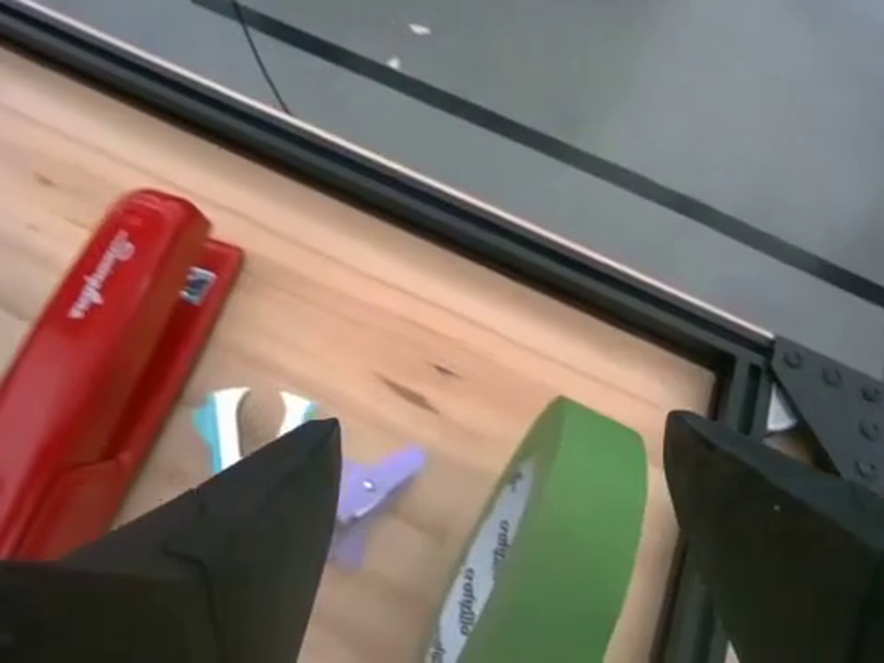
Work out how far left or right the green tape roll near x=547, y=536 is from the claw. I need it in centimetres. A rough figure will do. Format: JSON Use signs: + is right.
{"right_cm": 1}
